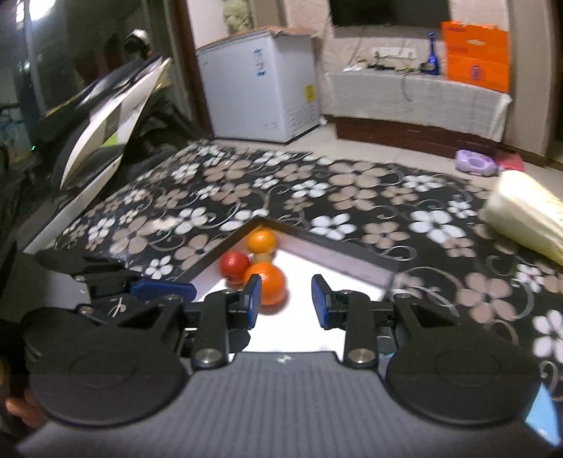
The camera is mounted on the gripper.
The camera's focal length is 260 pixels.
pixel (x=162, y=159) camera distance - 1.186 metres.
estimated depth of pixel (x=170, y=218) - 0.417 metres.
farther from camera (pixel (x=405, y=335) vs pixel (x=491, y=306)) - Pixel (x=491, y=306).
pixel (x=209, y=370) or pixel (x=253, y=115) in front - Pixel (x=209, y=370).
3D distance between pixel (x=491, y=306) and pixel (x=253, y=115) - 1.964 metres.
